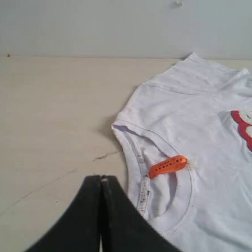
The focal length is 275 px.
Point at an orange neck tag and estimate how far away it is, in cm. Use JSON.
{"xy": [168, 166], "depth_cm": 34.9}
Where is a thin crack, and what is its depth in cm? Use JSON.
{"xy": [106, 154], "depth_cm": 38.8}
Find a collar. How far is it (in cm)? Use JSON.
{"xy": [184, 196], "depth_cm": 32.8}
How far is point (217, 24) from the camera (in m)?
0.622
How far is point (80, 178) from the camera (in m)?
0.352
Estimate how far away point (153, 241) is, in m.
0.070
